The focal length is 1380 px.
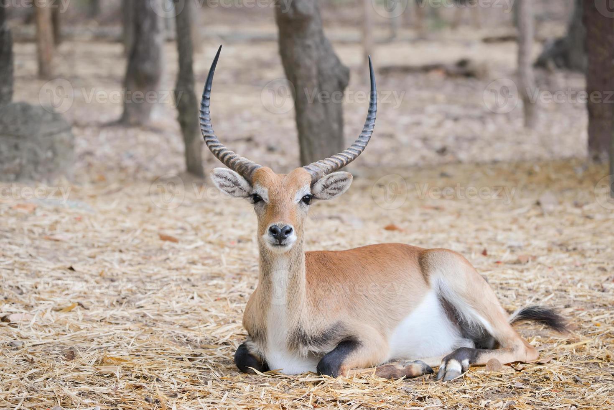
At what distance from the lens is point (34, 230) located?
577 inches

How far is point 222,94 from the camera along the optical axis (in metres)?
34.6

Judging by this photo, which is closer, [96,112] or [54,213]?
[54,213]

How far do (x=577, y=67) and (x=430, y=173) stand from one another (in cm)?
1770

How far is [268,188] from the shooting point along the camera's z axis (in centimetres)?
930

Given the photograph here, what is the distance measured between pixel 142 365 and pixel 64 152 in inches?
456

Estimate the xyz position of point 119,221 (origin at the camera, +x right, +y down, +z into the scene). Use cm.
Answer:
(-223, 20, 1644)

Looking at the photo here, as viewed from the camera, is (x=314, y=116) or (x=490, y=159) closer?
(x=314, y=116)

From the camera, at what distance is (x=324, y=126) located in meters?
20.6

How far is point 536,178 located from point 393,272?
431 inches

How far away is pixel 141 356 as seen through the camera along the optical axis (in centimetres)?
965

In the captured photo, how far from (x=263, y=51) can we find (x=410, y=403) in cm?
3842

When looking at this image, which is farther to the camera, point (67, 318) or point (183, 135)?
point (183, 135)

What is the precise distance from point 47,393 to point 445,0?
54.0 metres

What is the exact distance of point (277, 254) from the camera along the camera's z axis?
9234mm

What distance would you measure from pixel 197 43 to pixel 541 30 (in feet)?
58.3

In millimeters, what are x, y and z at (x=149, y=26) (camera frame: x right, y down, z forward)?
(-3107, -3533, 27344)

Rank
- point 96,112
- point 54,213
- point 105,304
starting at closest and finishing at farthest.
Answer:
point 105,304 < point 54,213 < point 96,112

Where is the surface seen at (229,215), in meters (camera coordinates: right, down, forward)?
(-1.01, 0.13, 17.95)

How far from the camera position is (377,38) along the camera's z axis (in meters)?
51.8

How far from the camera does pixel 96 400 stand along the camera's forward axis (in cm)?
811

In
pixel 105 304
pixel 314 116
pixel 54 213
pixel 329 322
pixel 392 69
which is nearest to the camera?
pixel 329 322

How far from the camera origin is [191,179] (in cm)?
2150
